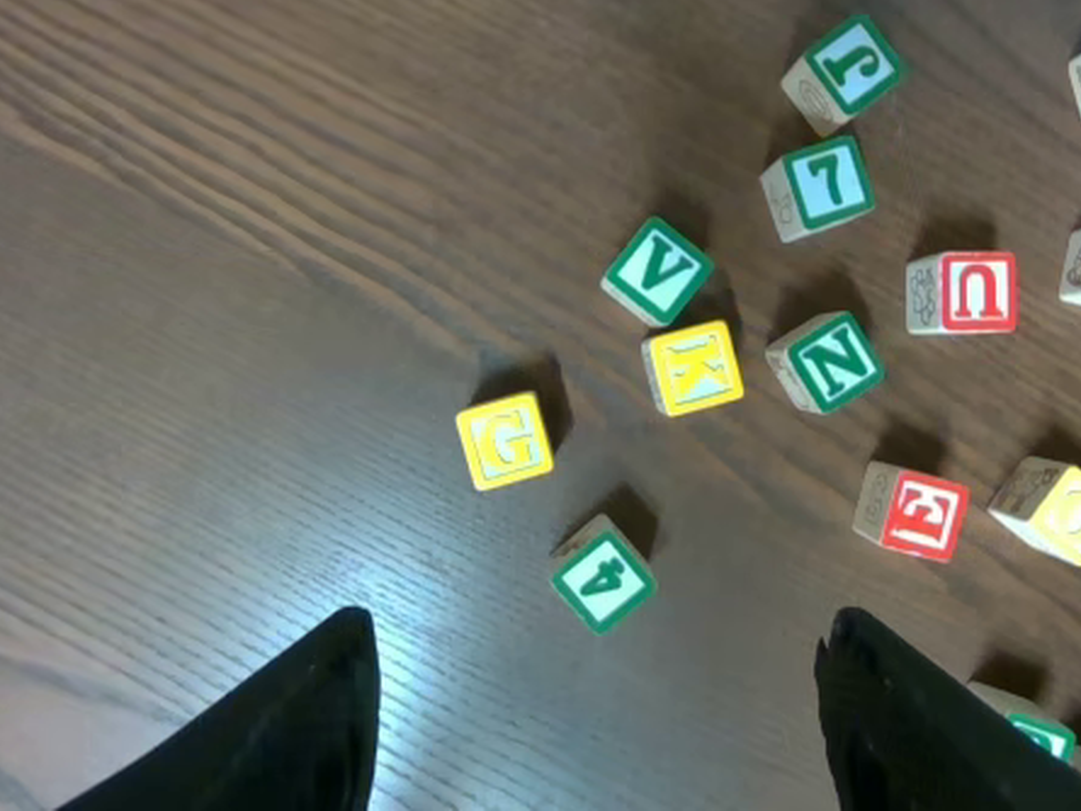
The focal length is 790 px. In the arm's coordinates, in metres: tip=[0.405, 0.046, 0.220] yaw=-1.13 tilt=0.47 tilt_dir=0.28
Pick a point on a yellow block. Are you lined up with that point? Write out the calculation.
Yellow block: pixel (504, 433)
Going straight down, the gripper lands at: (548, 470)
Offset right in the picture ~ -0.016 m
Offset up in the picture ~ 0.013 m
Picture right, in the arm's axes = (cos(yaw), sin(yaw)) = (cos(-1.13), sin(-1.13)) = (0.427, -0.904)
Picture up, in the arm's axes = (-sin(yaw), cos(yaw)) = (0.904, 0.427)
Move = offset right * picture right + offset up * picture up = -0.016 * (0.427, -0.904) + 0.013 * (0.904, 0.427) = (0.005, 0.020) m
Target = tip + move = (0.405, 0.046) + (0.005, 0.020) = (0.410, 0.066) m
Length of the move = sqrt(0.005**2 + 0.020**2) = 0.021 m
Lined up (within 0.02 m)? 0.021 >= 0.02, so no
